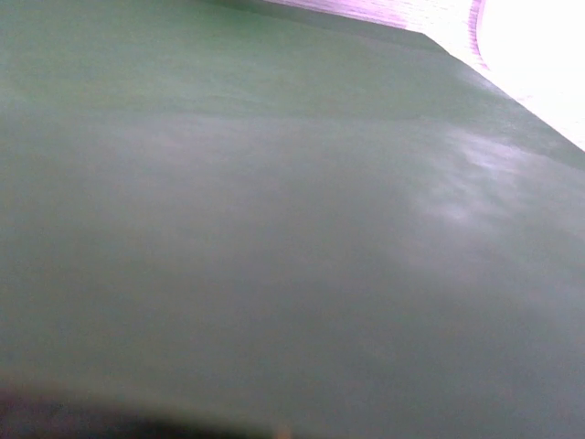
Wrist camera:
Input: From the camera, how far is the spot at 558,89 in inches?
Output: 11.1 inches
Input: From the camera, how far is the spot at 510,52 in inches?
Output: 9.6 inches
Input: From the camera, how far is the spot at 534,83 in inches?
Output: 10.1 inches
Input: From the camera, how far is the spot at 563,112 in inches?
Output: 11.5 inches
Input: From the camera, how far is the spot at 515,22 in inches?
Output: 9.1 inches
Input: From the camera, how far is the spot at 436,37 in inches?
Output: 10.3 inches
Input: depth from camera for the spot at 562,88
I need it in inches.
Output: 11.1 inches
